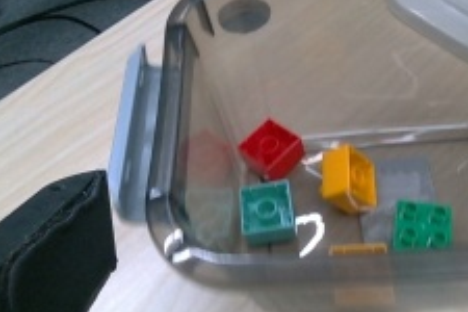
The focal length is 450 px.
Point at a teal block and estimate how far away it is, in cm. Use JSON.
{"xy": [265, 198], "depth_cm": 28.2}
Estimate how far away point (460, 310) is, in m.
0.260
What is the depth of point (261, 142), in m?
0.303
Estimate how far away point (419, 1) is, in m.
0.243
